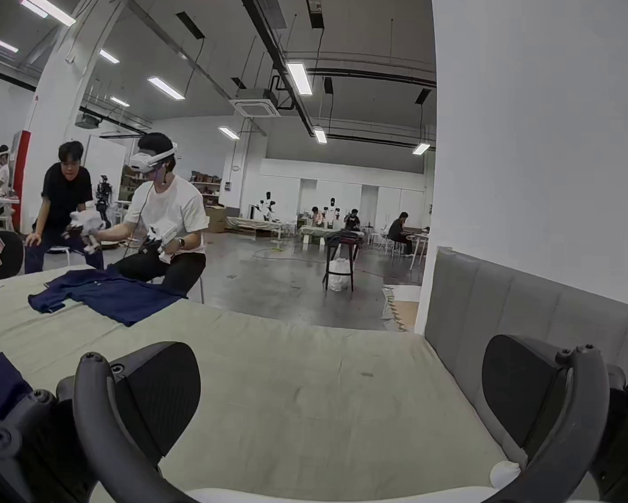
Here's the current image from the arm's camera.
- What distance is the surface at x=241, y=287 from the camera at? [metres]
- Depth: 2.95 m.
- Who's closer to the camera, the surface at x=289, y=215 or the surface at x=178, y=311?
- The surface at x=178, y=311, it seems.
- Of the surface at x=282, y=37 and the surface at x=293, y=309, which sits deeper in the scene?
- The surface at x=282, y=37 is the farther one.
